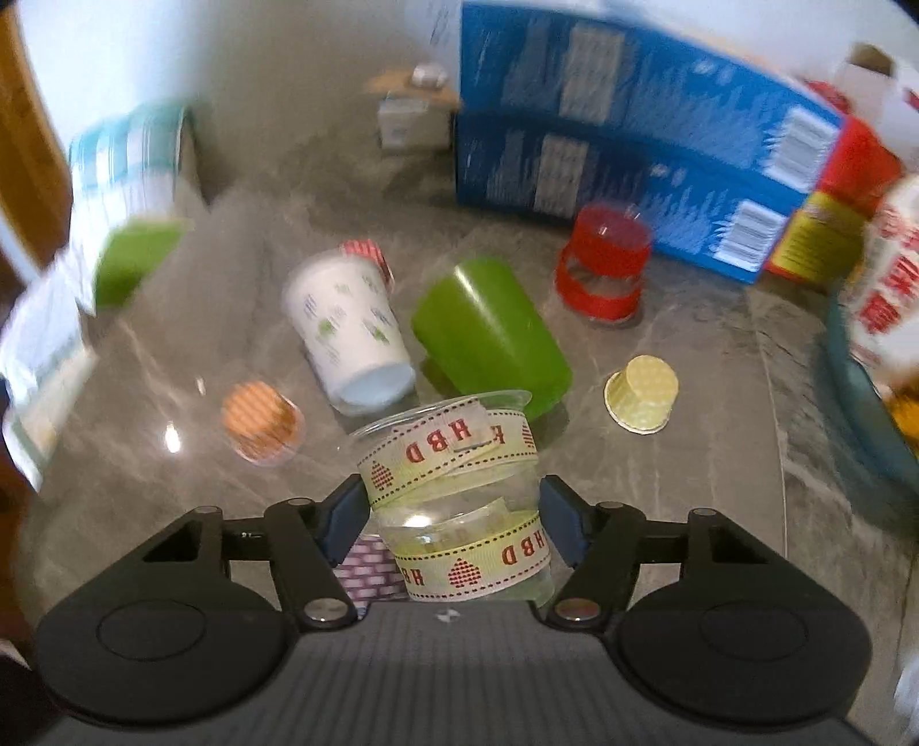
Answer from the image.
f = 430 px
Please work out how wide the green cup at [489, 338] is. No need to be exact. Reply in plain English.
I'd put it at 7 cm.
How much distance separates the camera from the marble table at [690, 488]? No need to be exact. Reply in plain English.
24 cm.
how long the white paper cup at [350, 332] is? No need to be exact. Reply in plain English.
Maybe 10 cm.
